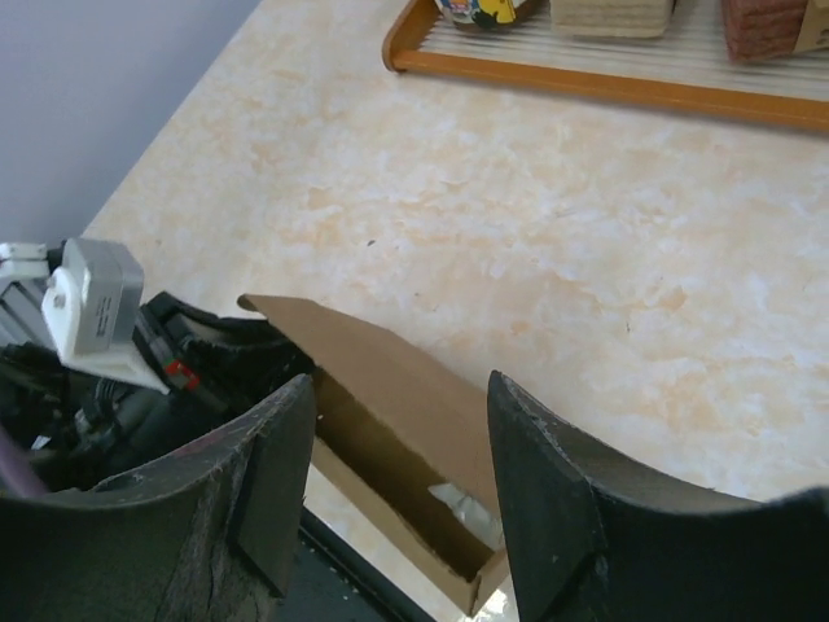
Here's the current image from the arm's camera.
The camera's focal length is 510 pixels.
(1) How far must the fingertips go to be at the cardboard near [807, 44]?
A: 43 cm
B: 220 cm
C: 74 cm
D: 127 cm
Solution: A
